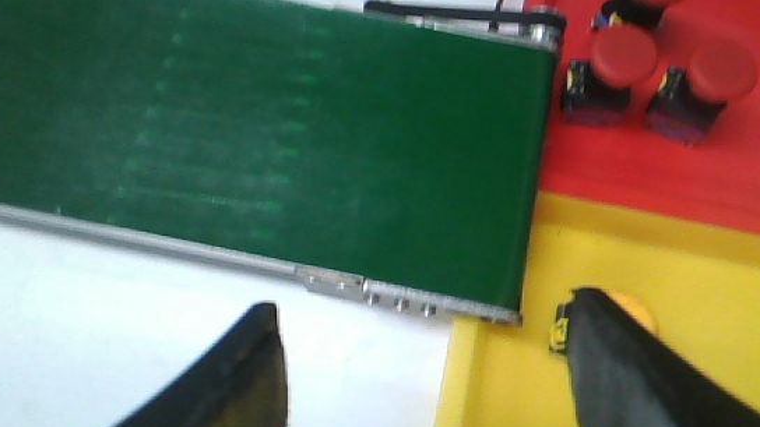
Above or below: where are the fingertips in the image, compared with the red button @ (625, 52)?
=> Below.
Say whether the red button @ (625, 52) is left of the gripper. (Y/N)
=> N.
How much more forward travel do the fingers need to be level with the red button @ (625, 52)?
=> 27.3 centimetres.
